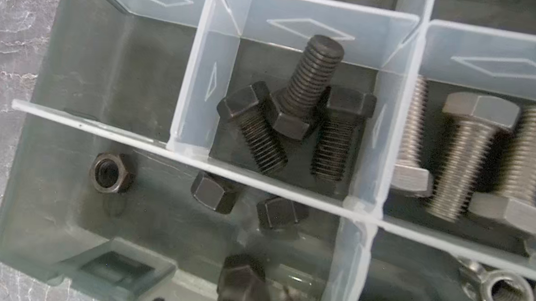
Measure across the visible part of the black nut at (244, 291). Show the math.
Actual size ≈ 2.6 cm
Edge pixels: (217, 284), (270, 299)
Apparent size = √((270 − 217)² + (299 − 284)²) = 55 px
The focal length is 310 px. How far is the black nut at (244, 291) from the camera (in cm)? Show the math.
Distance = focal length × actual size / apparent size = 310 × 2.6 / 55 = 14.7 cm
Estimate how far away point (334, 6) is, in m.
0.11
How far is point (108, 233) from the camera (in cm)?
17.9
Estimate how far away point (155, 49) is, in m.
0.18
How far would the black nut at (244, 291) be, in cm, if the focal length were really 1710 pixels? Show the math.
Distance = focal length × actual size / apparent size = 1710 × 2.6 / 55 = 80.8 cm
